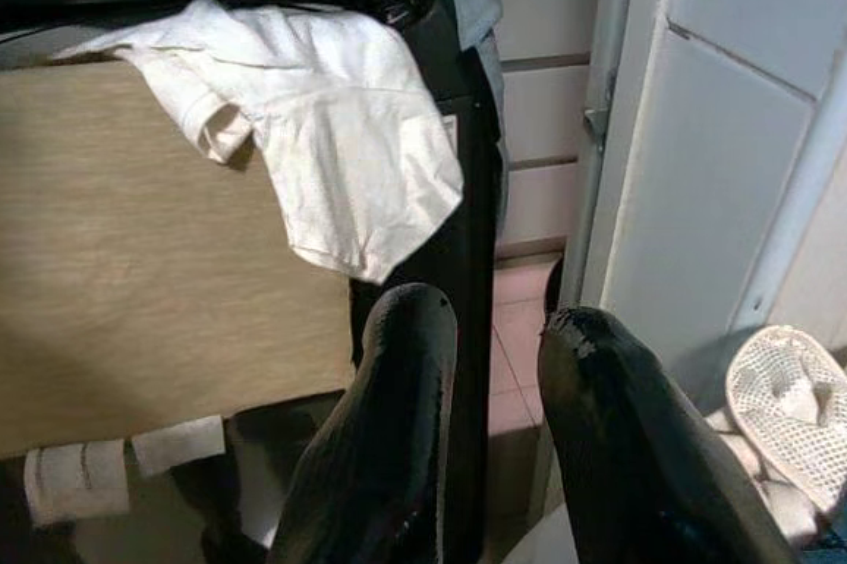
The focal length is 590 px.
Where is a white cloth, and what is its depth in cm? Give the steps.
Pixel: (331, 100)
Edge pixels: (185, 10), (443, 222)
Size in the image = √((443 − 185)² + (222 − 10)²) = 334 px
Physical size ≈ 19.7 cm
Distance = focal length × physical size / size in the image = 590 × 19.7 / 334 = 34.8 cm
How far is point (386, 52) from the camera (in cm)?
36.4
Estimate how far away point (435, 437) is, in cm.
6.5
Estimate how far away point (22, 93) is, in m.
0.335
